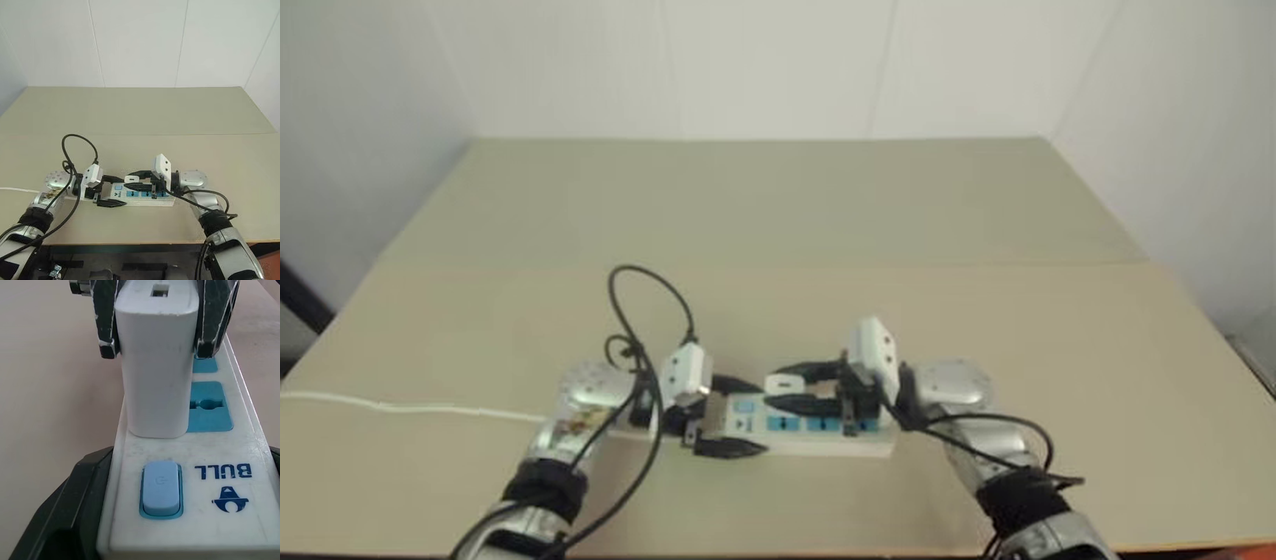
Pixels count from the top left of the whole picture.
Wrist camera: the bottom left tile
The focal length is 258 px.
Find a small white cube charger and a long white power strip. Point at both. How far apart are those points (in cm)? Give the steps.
Small white cube charger: at (154, 365), depth ~ 7.5 cm
Long white power strip: at (216, 475), depth ~ 8.3 cm
Difference across the image ~ 3.9 cm
Depth difference = 8.3 - 7.5 = 0.8 cm
Total distance = sqrt(difference across the image**2 + depth difference**2) = sqrt(3.9**2 + 0.8**2) = 4.0 cm
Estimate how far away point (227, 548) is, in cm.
6.7
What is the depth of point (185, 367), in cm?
7.8
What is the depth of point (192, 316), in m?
0.07
